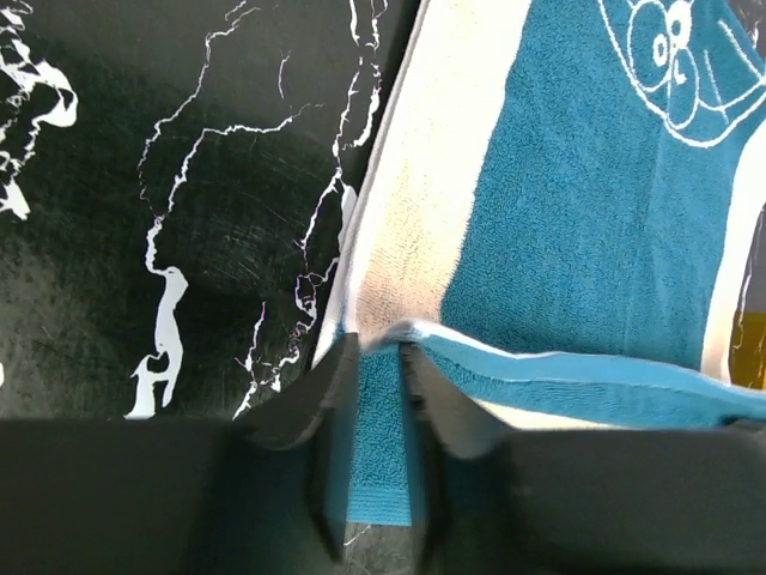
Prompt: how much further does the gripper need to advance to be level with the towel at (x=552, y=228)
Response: 0.101 meters

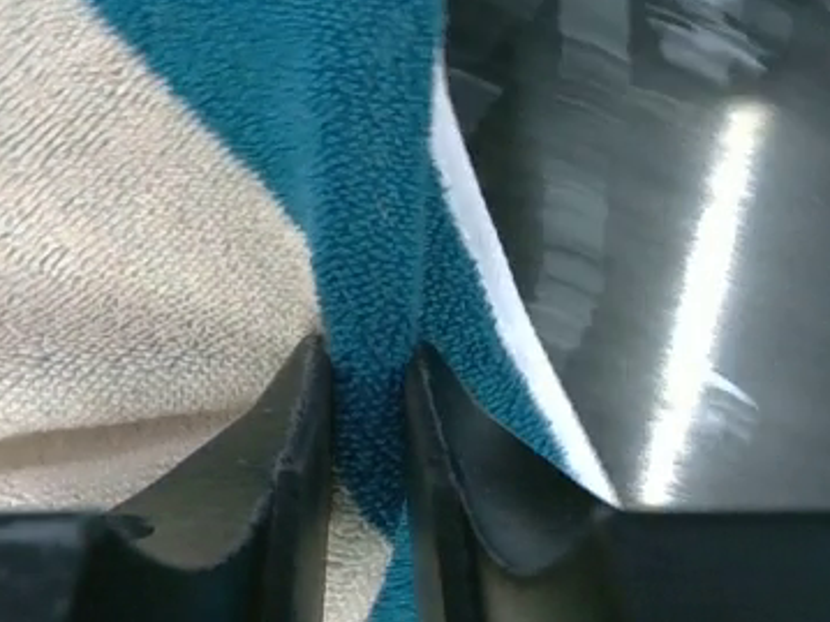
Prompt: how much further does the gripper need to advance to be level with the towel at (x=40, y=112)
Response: 0.017 meters

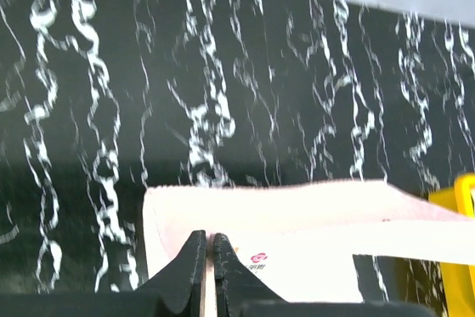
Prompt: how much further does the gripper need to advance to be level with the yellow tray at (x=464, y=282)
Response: 0.114 meters

